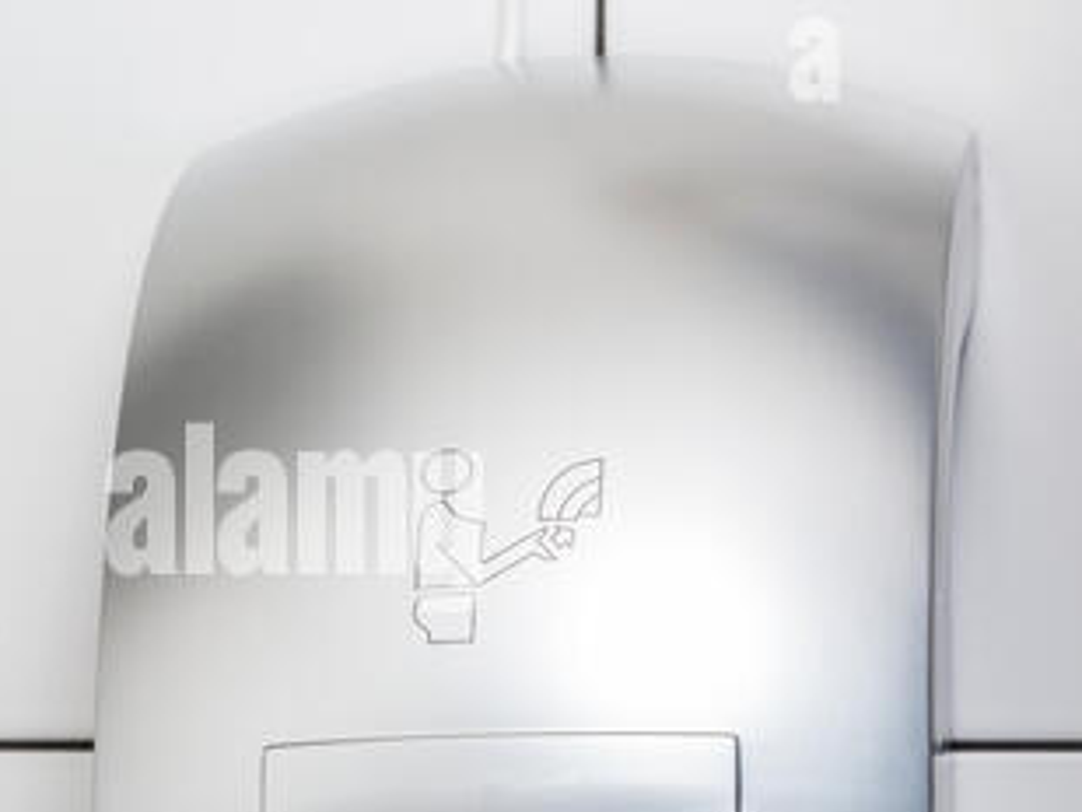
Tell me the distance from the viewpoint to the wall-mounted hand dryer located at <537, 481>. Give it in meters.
1.39
